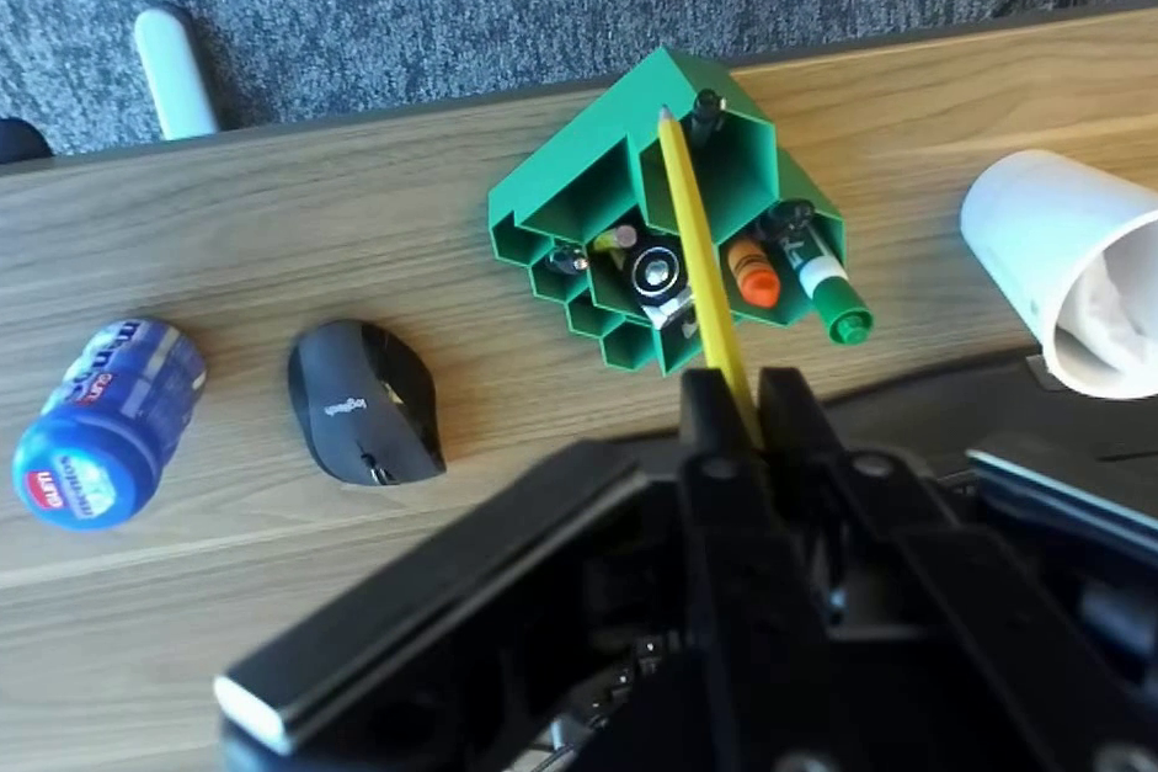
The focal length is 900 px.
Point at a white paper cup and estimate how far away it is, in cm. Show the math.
Pixel: (1050, 213)
Edges: (1070, 388), (1135, 183)
Apparent size = √((1135 − 1070)² + (388 − 183)²) = 215 px
Physical size ≈ 8.6 cm
Distance from the camera = focal length × physical size ÷ apparent size = 900 × 8.6 ÷ 215 = 36.0 cm
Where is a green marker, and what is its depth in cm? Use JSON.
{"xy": [820, 272], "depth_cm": 36.1}
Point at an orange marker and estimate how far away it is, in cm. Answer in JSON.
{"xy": [743, 254], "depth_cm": 35.2}
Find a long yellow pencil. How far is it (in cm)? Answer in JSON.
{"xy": [721, 349], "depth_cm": 17.1}
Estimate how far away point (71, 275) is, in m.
0.431
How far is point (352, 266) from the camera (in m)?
0.442
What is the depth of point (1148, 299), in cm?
39.8
